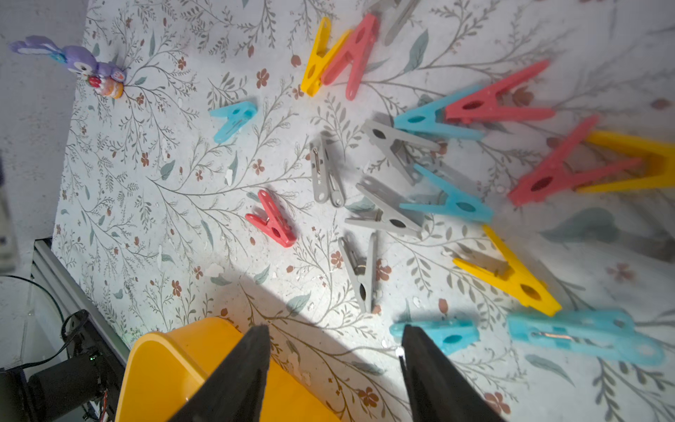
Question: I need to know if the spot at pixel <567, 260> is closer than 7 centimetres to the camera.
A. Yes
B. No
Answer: B.

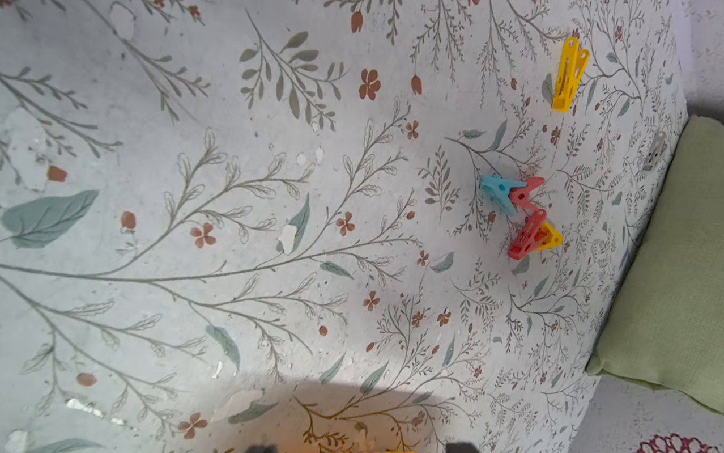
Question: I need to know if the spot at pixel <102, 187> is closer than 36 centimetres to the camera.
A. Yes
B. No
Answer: A.

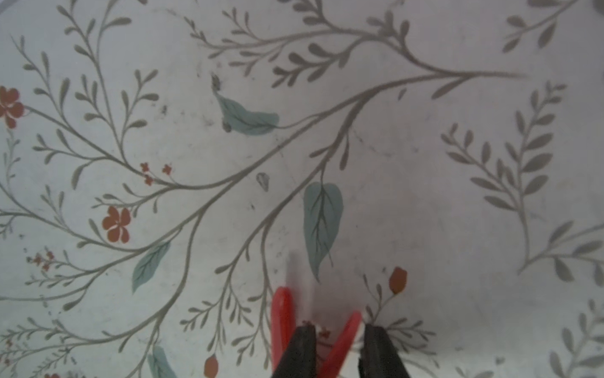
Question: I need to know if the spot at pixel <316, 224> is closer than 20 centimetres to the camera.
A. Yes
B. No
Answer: A.

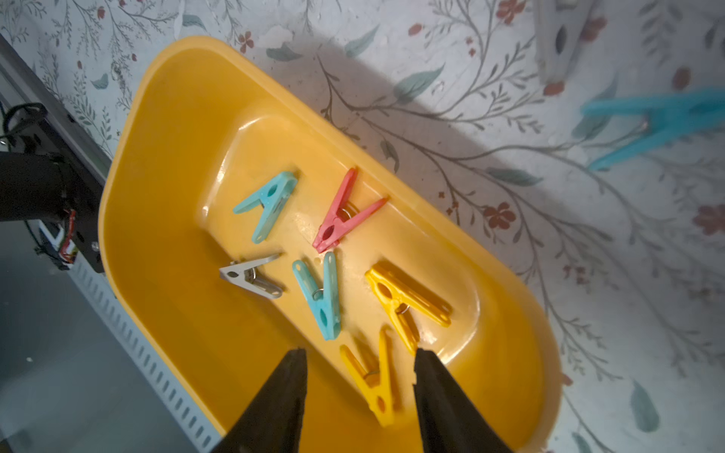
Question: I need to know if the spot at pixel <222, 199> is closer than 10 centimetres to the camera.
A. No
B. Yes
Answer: A.

